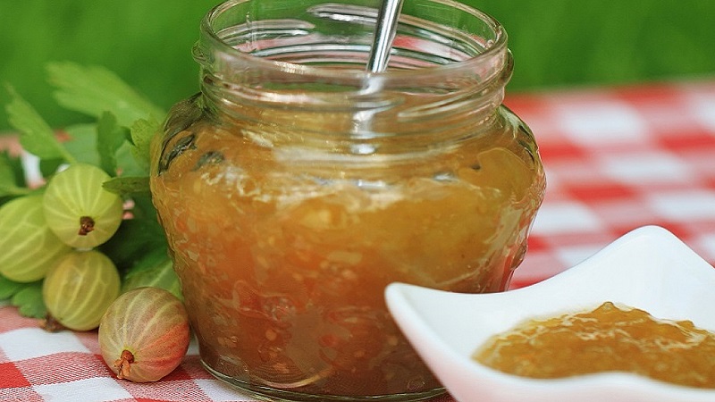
Q1. What does the gooseberry at column 144, row 334 measure across? Measure in centimetres.
A1. 1.9 cm.

Q2. What's farther from the viewpoint: the gooseberry at column 144, row 334 or the green leaf at column 99, row 93?
A2. The green leaf.

